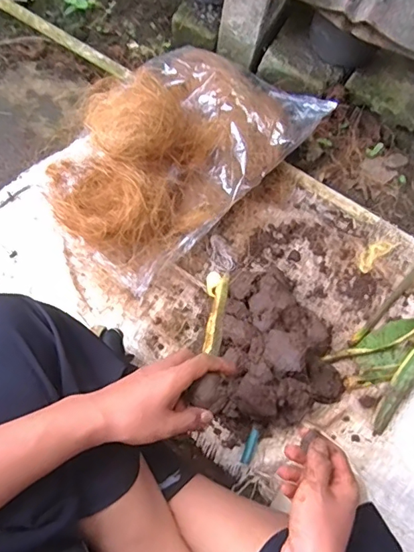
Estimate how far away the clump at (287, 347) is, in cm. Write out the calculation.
Edges: (275, 267), (275, 427)
Real size ~ 23.2 cm
Size in the image = 427 - 267 = 160 px
Focal length ~ 480 px
Depth = focal length * real size / size in the image = 480 * 23.2 / 160 = 69.6 cm
